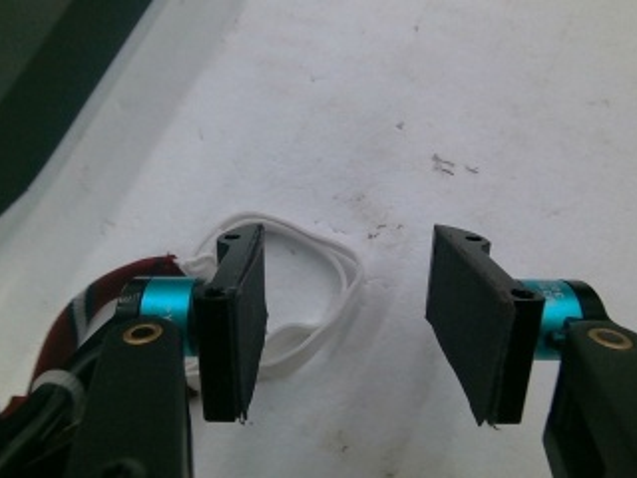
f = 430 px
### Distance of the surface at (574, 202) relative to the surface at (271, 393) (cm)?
12 cm

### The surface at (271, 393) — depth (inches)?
5 in

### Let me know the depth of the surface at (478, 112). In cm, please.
15 cm

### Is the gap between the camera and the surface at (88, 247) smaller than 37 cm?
Yes

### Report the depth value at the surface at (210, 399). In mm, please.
76 mm

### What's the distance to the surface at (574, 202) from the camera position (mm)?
144 mm

